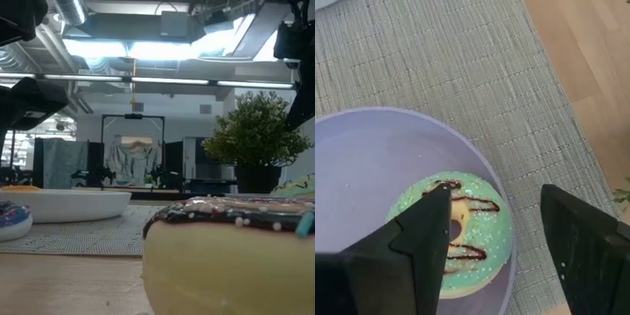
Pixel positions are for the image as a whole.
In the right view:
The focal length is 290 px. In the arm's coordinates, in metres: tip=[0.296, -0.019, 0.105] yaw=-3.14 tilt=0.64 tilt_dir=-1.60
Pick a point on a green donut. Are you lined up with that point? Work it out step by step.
Green donut: pixel (465, 233)
Where the gripper would land if it went straight down: (483, 220)
Error right in the image ≈ -0.011 m
Error up in the image ≈ -0.008 m
Image right, in the arm's axes = (cos(yaw), sin(yaw)) = (cos(-3.14), sin(-3.14)) = (-1.000, -0.002)
Image up, in the arm's axes = (-sin(yaw), cos(yaw)) = (0.002, -1.000)
Move = error right × image right + error up × image up = -0.011 × (-1.000, -0.002) + (-0.008) × (0.002, -1.000) = (0.011, 0.008) m
Goal = tip + move = (0.296, -0.019) + (0.011, 0.008) = (0.307, -0.011) m
Distance to move = √(0.011² + 0.008²) = 0.014 m
Lined up (within 0.02 m)? 0.014 < 0.02, so yes
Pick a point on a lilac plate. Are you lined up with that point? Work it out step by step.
Lilac plate: pixel (320, 184)
Where the gripper would land if it went straight down: (483, 220)
Error right in the image ≈ -0.123 m
Error up in the image ≈ 0.029 m
Image right, in the arm's axes = (cos(yaw), sin(yaw)) = (cos(-3.14), sin(-3.14)) = (-1.000, -0.002)
Image up, in the arm's axes = (-sin(yaw), cos(yaw)) = (0.002, -1.000)
Move = error right × image right + error up × image up = -0.123 × (-1.000, -0.002) + 0.029 × (0.002, -1.000) = (0.123, -0.029) m
Goal = tip + move = (0.296, -0.019) + (0.123, -0.029) = (0.419, -0.048) m
Distance to move = √(0.123² + (-0.029)²) = 0.126 m
Lined up (within 0.02 m)? 0.126 ≥ 0.02, so no
